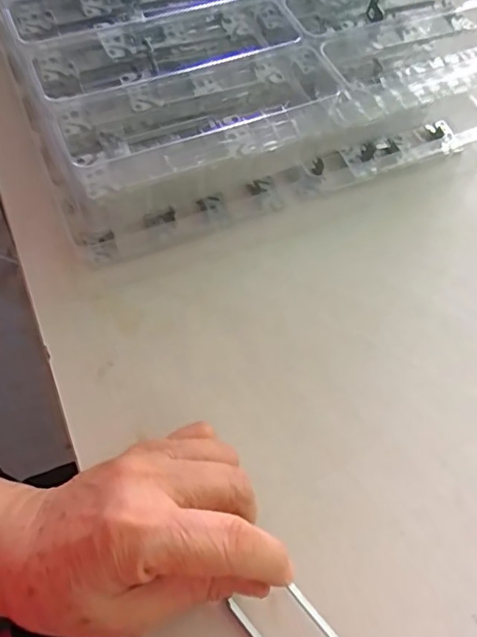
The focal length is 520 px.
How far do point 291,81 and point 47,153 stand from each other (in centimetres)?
17.2

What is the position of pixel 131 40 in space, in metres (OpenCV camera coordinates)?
(-0.070, -0.182, 0.330)

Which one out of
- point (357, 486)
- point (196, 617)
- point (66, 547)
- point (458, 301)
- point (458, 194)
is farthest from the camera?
point (458, 194)

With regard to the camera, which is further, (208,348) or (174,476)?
(208,348)

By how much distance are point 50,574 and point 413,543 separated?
0.624 feet

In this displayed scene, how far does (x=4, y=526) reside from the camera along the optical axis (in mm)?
255

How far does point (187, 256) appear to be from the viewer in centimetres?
36.3

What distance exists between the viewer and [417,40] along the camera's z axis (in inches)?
14.07

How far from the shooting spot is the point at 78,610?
22.8cm

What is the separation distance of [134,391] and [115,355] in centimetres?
2.7

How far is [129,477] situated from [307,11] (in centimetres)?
33.3

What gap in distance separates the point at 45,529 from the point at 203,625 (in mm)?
93

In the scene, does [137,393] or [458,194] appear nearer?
[137,393]

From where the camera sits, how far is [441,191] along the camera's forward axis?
403 millimetres

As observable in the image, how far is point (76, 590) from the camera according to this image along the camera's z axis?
22.4 centimetres

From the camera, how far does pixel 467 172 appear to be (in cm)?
41.3

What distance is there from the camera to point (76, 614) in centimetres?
22.9

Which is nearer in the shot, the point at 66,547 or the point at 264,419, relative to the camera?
the point at 66,547

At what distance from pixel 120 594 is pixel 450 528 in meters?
0.183

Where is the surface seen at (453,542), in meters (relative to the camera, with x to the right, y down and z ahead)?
(0.119, 0.124, 0.296)

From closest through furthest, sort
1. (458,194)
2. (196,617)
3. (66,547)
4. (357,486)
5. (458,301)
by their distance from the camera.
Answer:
(66,547)
(196,617)
(357,486)
(458,301)
(458,194)

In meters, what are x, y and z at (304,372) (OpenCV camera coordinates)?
(0.042, 0.034, 0.334)

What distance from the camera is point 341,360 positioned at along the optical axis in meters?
0.341
